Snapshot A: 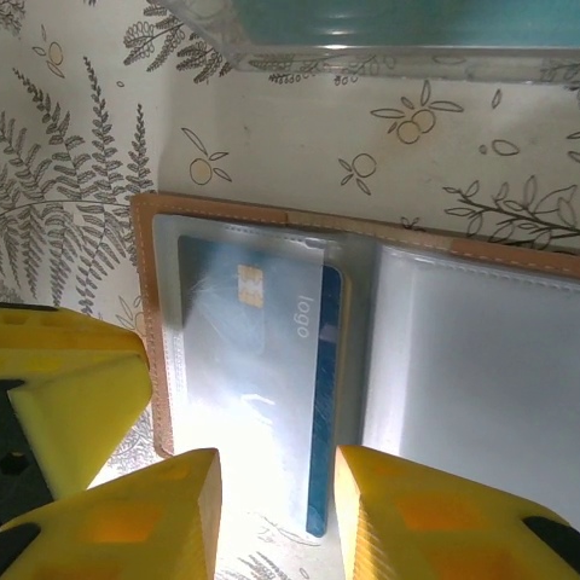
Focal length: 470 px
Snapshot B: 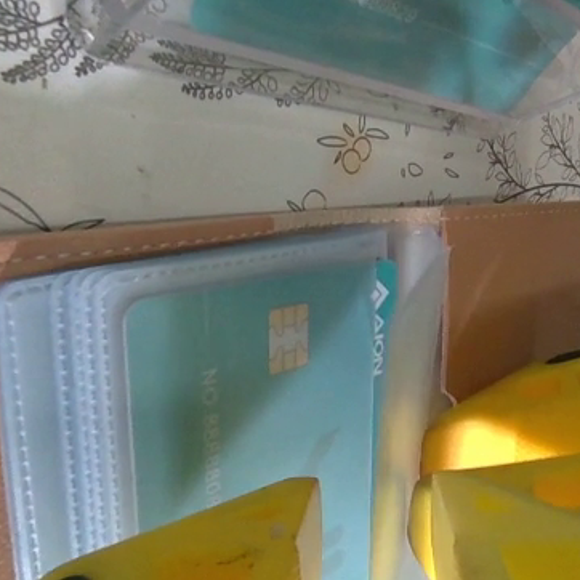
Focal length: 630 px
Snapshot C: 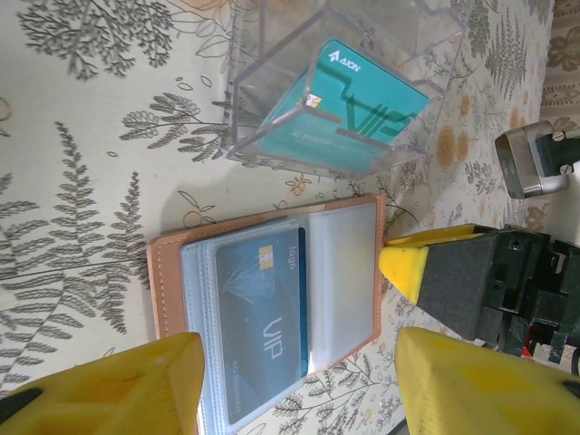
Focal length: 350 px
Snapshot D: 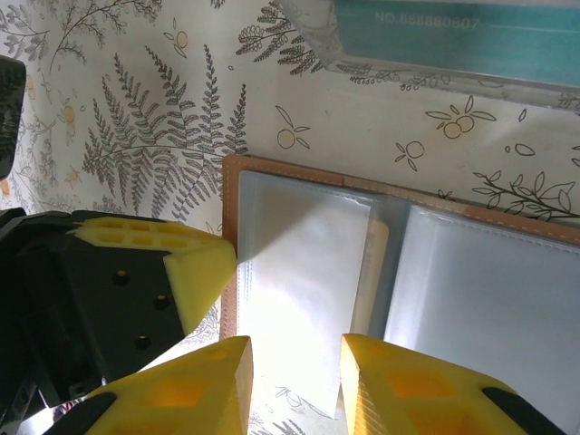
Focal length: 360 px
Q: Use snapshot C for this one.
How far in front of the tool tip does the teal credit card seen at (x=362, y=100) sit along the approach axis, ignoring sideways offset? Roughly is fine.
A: Roughly 103mm.
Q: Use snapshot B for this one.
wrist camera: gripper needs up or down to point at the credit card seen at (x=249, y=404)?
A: Up from the camera's view.
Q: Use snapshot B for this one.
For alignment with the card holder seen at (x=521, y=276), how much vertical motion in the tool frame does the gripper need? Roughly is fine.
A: Offset is 4mm up.
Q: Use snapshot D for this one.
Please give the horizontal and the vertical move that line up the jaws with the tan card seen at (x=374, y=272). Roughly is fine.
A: Needs 28mm to the right and 1mm up to point at the tan card seen at (x=374, y=272).
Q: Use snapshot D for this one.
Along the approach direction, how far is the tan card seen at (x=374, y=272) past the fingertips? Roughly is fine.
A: The tan card seen at (x=374, y=272) is 36mm ahead.
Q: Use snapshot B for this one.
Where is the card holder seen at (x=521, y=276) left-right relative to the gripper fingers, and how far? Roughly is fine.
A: It's 36mm to the right.
